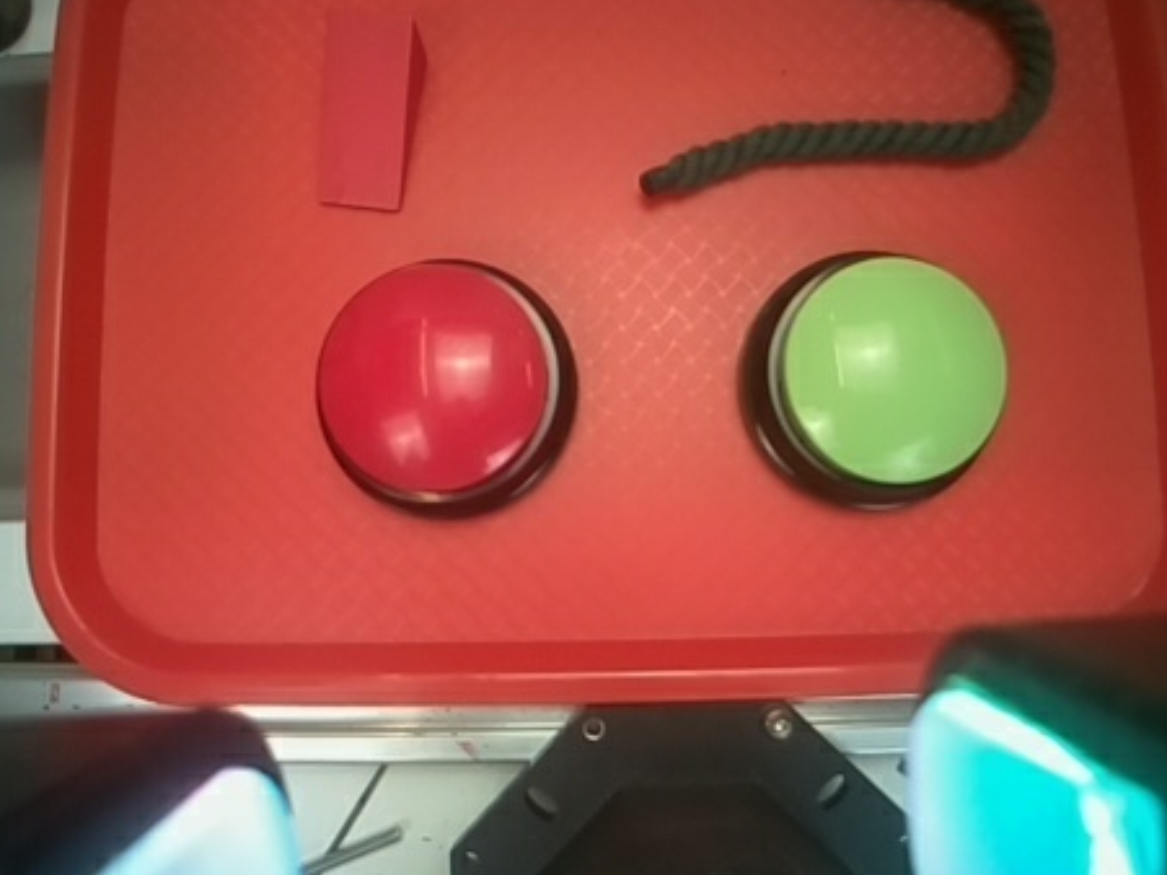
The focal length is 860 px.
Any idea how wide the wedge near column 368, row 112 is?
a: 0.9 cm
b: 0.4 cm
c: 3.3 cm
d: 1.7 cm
c
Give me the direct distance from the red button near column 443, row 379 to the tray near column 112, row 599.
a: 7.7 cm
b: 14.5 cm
b
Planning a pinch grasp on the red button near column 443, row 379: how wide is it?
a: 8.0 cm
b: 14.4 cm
a
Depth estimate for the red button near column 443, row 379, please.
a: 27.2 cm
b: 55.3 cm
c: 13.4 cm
a
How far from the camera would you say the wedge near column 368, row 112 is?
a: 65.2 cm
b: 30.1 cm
b
